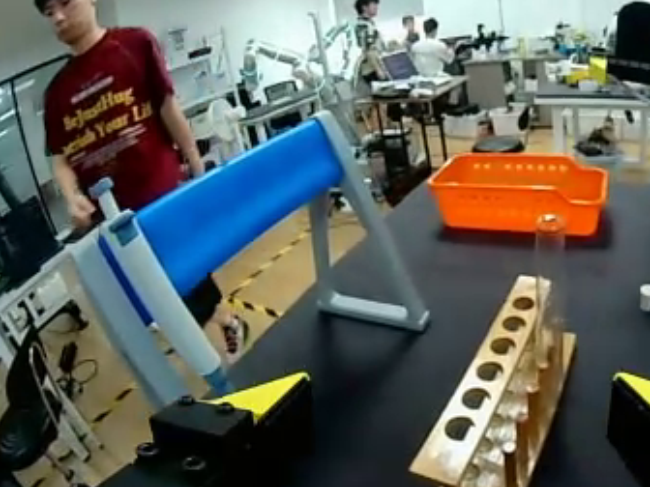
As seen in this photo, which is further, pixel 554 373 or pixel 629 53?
pixel 629 53

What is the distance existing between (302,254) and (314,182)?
2.121 metres

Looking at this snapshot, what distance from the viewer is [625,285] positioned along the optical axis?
422 mm

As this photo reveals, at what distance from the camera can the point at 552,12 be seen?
151.45 inches

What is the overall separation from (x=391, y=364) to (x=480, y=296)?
0.157 m

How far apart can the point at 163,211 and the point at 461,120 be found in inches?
150.78

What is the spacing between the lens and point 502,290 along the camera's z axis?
0.504 metres

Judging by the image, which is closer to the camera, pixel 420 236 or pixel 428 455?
pixel 428 455

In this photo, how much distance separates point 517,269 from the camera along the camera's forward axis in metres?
0.531

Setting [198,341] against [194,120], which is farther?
[194,120]

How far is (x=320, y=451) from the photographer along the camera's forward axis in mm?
378

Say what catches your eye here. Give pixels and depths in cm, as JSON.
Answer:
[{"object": "rack", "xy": [488, 414], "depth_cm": 26.1}]

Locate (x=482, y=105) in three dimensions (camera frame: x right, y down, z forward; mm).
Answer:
(1554, -1434, 3809)

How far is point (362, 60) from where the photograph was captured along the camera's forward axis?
10.220 ft

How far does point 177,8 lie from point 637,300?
532.2cm

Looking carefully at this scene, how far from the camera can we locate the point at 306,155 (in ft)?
1.317

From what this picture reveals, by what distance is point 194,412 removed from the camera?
0.269 feet

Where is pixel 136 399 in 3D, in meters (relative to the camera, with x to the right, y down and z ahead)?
(-0.960, 0.716, 1.737)
